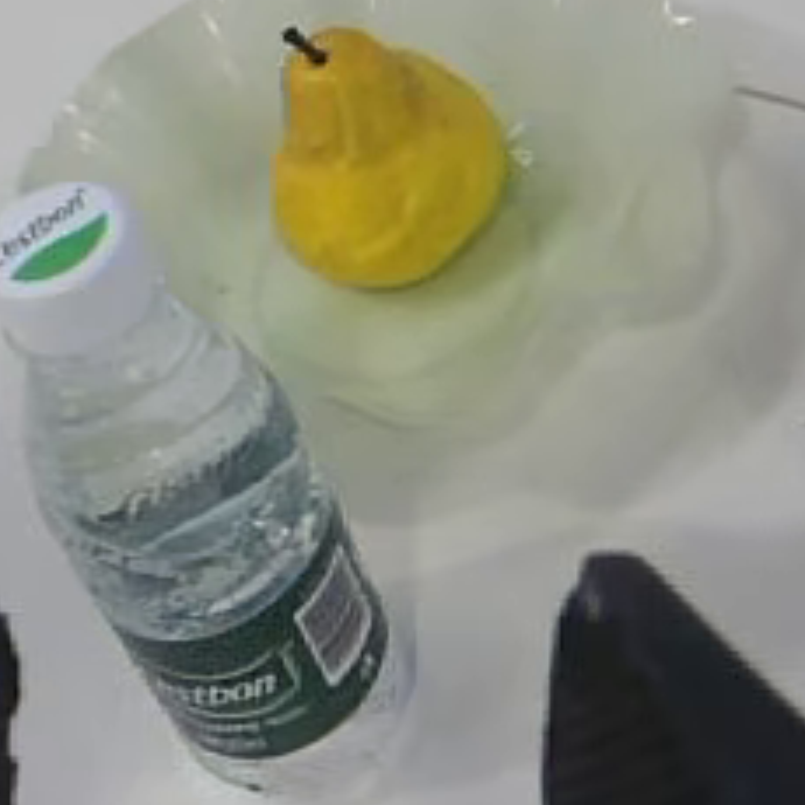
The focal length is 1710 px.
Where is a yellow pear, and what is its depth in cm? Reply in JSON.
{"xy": [390, 173], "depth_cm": 49.9}
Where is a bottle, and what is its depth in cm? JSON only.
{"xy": [180, 488], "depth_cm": 34.6}
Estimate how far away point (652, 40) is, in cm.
52.0
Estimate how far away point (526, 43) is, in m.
0.558
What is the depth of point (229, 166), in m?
0.579
